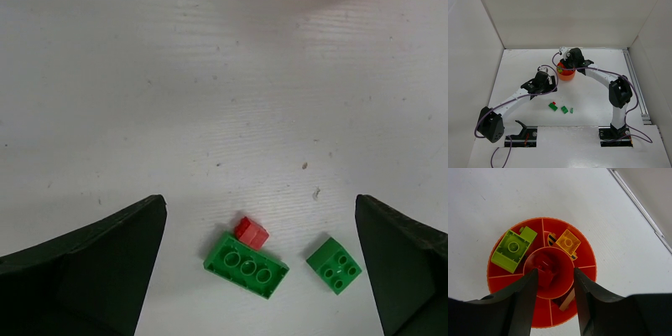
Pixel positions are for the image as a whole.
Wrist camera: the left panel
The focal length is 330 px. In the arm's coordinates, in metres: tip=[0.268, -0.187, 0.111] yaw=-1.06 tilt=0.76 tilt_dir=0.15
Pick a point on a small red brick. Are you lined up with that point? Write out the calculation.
Small red brick: at (251, 231)
Spot straight below the gripper: (219, 164)
Gap right in the image ~ 0.020 m
Gap up in the image ~ -0.052 m
Image right, in the arm's axes = (cos(yaw), sin(yaw)) = (cos(-1.06), sin(-1.06)) = (0.489, -0.872)
Image up, in the arm's axes = (-sin(yaw), cos(yaw)) = (0.872, 0.489)
Move = gap right * image right + gap up * image up = 0.020 * (0.489, -0.872) + (-0.052) * (0.872, 0.489) = (-0.036, -0.043) m
New position = tip + move = (0.268, -0.187) + (-0.036, -0.043) = (0.232, -0.230) m
Length of the move = sqrt((-0.036)**2 + (-0.043)**2) = 0.056 m
Lined up (within 0.02 m)? 0.056 >= 0.02, so no
